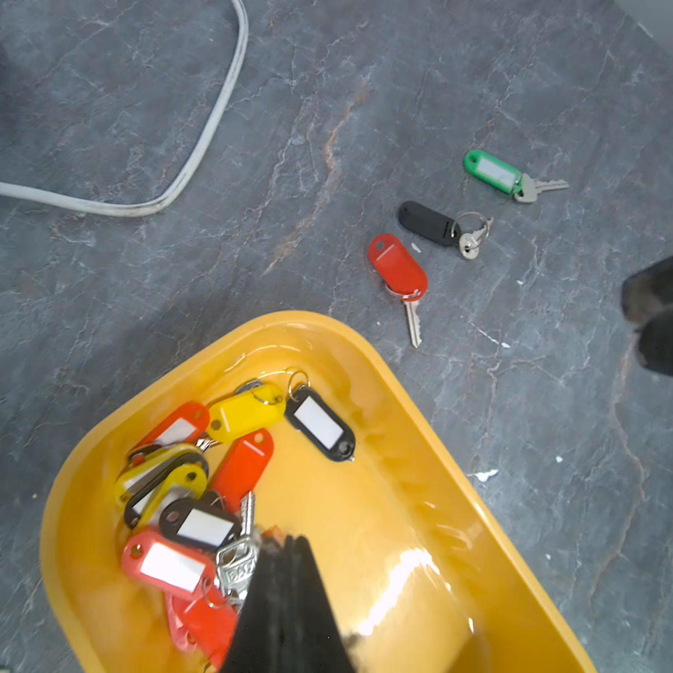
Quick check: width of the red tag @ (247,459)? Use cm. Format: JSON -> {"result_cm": 2}
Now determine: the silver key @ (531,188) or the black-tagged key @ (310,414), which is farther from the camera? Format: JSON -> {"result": "silver key"}
